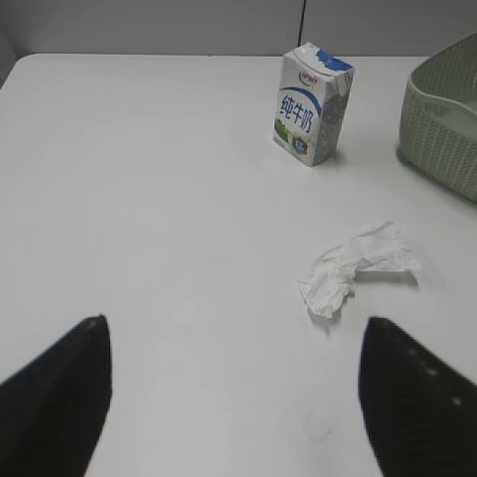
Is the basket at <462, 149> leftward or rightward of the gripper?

right

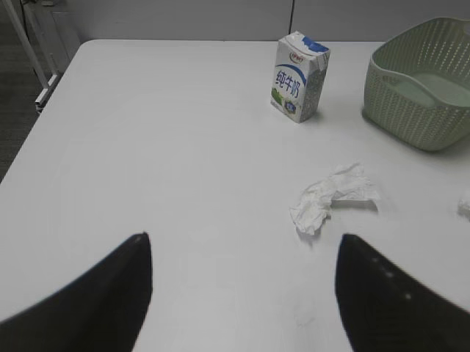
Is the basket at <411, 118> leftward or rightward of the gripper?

right

